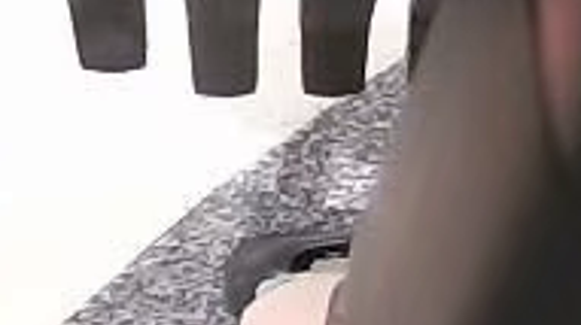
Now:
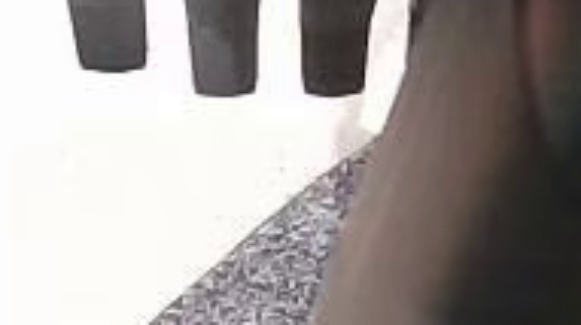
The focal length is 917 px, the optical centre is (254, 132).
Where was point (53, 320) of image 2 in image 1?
out of view
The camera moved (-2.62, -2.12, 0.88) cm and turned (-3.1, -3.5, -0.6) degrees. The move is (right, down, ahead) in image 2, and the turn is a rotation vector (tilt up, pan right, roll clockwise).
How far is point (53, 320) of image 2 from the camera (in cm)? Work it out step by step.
Match in image 1: out of view, so can't triangulate
Depth ≈ 51.0 cm
